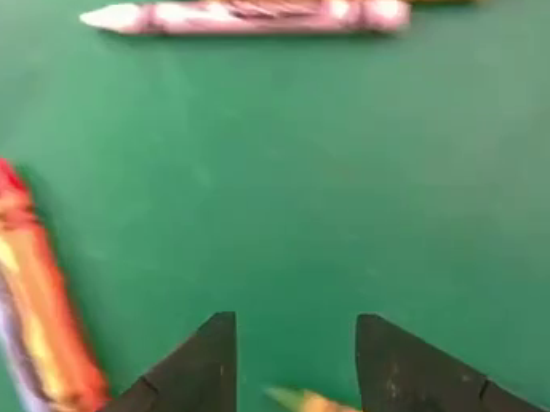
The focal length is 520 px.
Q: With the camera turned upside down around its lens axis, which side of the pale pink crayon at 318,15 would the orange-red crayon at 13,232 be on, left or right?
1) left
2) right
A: 2)
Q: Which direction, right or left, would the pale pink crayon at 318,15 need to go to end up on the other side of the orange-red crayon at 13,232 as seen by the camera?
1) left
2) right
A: 1)
